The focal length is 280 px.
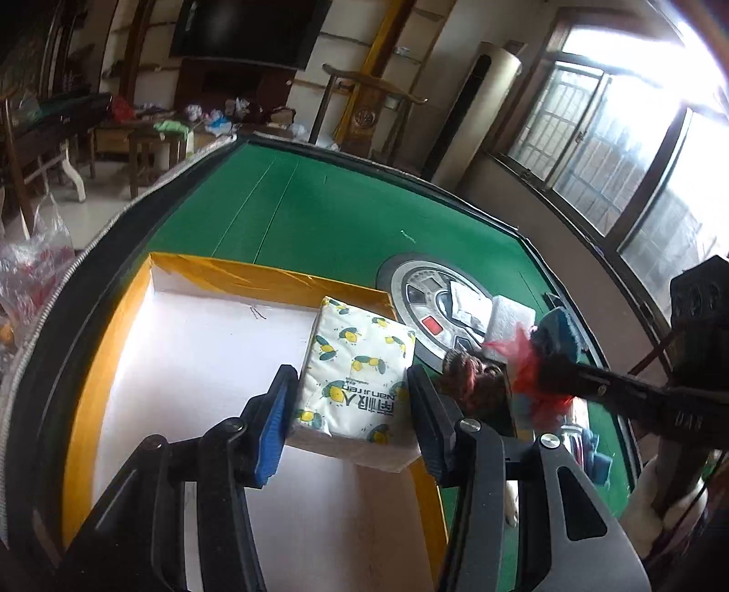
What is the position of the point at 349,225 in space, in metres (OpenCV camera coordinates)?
(-0.001, -0.112, 0.415)

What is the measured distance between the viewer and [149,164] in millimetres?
1420

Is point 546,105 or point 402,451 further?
point 546,105

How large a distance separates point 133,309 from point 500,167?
2.246 meters

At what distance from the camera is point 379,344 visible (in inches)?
4.53

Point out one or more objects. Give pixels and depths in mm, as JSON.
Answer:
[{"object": "green felt table", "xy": [319, 214], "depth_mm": 408}, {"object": "round grey disc", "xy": [424, 292], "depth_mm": 359}, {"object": "white tissue pack", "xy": [360, 355], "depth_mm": 110}]

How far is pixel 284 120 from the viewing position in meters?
1.894

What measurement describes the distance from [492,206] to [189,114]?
249.2 centimetres

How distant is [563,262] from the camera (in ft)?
3.864

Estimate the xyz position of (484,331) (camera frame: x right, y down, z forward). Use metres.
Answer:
(0.179, 0.042, 0.344)

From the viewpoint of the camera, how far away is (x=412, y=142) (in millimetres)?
2019

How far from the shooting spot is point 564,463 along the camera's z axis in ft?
0.165

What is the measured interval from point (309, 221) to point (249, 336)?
21.8 centimetres

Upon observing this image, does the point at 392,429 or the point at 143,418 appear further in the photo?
the point at 143,418

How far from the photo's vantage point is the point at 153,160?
1416mm

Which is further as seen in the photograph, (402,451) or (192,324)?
(192,324)

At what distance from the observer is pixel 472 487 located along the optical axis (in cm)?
5.0

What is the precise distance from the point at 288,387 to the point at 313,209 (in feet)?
1.176
